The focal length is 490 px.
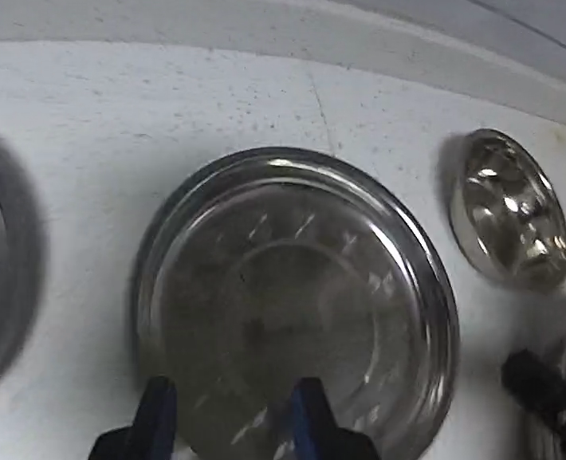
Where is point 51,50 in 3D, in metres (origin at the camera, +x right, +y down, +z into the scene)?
(-0.139, -0.113, 0.262)

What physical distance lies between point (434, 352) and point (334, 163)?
12.3cm

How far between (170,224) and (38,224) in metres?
0.068

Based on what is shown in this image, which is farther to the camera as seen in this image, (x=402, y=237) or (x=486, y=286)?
(x=486, y=286)

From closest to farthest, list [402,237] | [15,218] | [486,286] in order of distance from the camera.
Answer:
[15,218], [402,237], [486,286]

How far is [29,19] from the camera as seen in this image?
24.5cm

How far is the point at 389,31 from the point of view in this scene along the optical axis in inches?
13.38

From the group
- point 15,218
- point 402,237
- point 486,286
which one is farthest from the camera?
point 486,286

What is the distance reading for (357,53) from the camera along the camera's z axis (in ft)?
1.154

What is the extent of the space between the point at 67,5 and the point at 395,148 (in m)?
0.244

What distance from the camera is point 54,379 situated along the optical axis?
8.01 inches

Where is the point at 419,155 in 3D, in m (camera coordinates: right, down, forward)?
(0.106, -0.057, 0.364)

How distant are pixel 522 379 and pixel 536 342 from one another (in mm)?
113

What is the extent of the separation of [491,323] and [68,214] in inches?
11.79

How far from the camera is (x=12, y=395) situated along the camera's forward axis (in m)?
0.192

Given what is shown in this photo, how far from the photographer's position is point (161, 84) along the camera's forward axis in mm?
286

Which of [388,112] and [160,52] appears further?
[388,112]

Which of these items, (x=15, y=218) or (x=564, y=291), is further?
(x=564, y=291)

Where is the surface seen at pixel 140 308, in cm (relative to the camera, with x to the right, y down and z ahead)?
(-6.7, 3.7, 22.3)

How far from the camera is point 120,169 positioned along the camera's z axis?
25.6cm

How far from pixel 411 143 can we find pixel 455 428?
0.691ft

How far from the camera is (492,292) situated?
0.353 m

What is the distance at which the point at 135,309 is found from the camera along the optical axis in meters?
0.227
